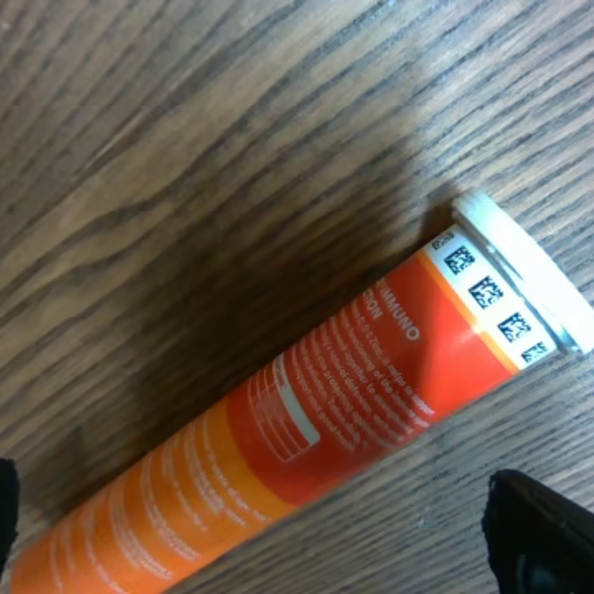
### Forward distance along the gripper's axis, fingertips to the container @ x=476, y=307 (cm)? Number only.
0.8

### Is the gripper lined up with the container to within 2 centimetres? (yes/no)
no

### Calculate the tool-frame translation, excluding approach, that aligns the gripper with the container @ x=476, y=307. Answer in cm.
right 3.8 / up 3.2

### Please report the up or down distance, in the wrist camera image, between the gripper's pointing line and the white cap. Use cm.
up 3.6

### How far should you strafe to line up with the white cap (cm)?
right 4.9

